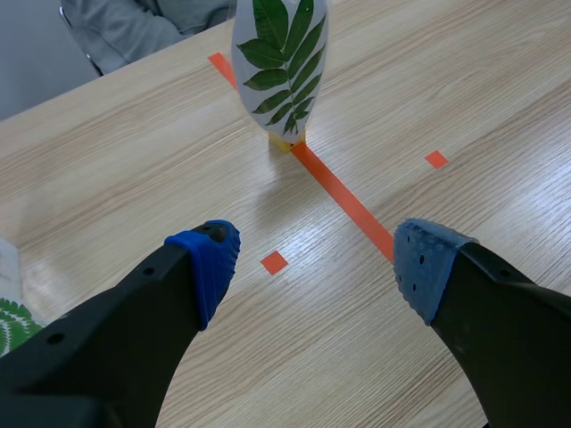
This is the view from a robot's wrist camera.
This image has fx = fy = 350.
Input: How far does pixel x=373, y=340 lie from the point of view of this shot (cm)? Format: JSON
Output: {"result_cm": 30.5}
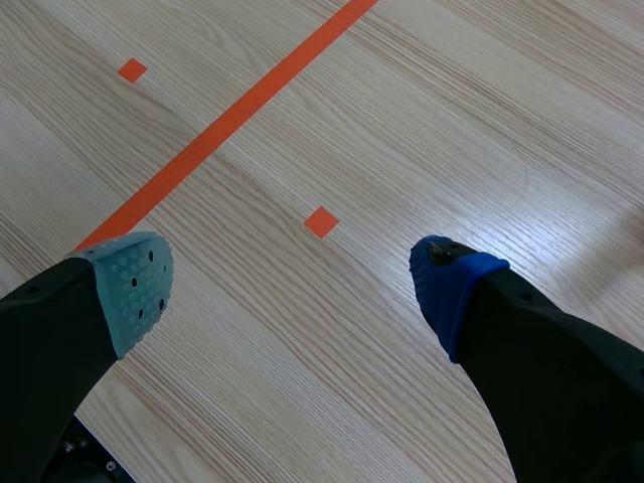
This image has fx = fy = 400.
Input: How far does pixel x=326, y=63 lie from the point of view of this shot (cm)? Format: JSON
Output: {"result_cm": 34.8}
